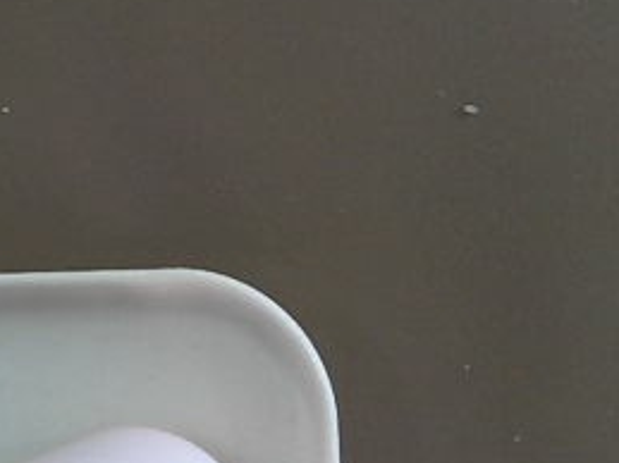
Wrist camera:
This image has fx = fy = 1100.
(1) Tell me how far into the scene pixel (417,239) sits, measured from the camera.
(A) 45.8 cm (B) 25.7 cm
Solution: (B) 25.7 cm
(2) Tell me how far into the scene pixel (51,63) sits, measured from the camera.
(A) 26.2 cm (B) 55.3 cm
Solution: (A) 26.2 cm
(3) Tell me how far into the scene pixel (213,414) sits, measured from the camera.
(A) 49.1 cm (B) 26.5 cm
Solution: (B) 26.5 cm
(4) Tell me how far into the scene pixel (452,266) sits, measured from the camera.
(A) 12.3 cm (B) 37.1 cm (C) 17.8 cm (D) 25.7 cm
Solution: (D) 25.7 cm
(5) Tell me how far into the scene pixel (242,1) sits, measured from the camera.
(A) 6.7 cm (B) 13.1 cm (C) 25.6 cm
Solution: (C) 25.6 cm
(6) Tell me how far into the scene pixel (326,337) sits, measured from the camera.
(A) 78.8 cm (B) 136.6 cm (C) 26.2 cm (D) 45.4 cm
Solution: (C) 26.2 cm
